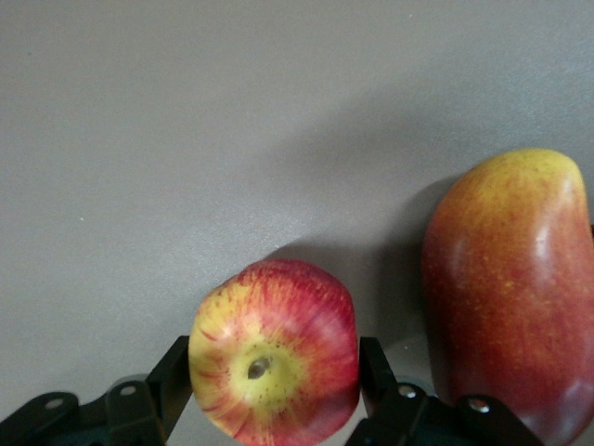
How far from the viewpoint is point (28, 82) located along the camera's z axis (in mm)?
197

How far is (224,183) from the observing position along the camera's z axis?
187 millimetres

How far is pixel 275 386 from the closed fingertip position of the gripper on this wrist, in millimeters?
43

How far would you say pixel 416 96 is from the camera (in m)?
0.172

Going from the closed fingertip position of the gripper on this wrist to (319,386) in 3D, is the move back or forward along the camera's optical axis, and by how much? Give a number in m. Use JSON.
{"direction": "back", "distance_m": 0.043}

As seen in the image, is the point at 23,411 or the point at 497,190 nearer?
the point at 23,411

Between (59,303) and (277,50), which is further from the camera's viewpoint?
(59,303)

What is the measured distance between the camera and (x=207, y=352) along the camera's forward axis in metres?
0.123

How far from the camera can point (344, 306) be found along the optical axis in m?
0.132

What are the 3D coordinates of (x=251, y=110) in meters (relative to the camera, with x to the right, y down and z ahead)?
(-0.024, -0.059, 0.182)

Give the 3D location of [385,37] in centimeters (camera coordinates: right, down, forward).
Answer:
(4.1, -9.1, 17.2)

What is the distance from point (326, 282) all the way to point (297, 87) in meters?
0.101

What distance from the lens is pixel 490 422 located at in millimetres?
96

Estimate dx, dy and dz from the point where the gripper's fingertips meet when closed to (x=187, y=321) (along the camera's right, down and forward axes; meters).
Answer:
(-0.050, -0.011, 0.030)

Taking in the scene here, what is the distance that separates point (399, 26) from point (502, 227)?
0.109 metres

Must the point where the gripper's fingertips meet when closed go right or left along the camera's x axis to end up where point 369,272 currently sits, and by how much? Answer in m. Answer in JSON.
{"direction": "right", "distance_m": 0.045}

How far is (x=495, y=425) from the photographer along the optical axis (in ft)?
0.311

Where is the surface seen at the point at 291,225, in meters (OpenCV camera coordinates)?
(-0.004, -0.001, 0.184)

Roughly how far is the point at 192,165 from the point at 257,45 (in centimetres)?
6.9

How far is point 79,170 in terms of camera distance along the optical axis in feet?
0.644

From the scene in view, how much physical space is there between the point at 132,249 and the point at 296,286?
0.114 m

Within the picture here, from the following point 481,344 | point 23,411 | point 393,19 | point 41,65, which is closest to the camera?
point 23,411

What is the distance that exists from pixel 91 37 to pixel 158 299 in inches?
5.71

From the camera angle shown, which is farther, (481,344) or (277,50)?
(277,50)

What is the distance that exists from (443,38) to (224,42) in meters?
0.107

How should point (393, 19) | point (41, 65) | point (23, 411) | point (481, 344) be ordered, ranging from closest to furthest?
point (23, 411), point (481, 344), point (393, 19), point (41, 65)

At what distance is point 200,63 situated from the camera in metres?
0.184
